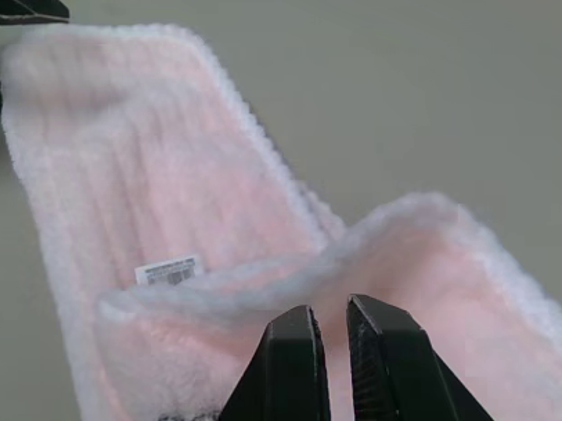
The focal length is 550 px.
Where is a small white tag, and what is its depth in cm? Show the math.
Pixel: (168, 270)
Endpoints: (136, 279), (200, 267)
Apparent span = √((200 - 136)² + (279 - 267)²) = 65 px
Physical span ≈ 2.3 cm
Distance from the camera = focal length · physical span / apparent span = 550 · 2.3 / 65 = 19.5 cm
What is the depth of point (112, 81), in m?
0.28
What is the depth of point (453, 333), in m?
0.15
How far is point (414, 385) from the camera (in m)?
0.07
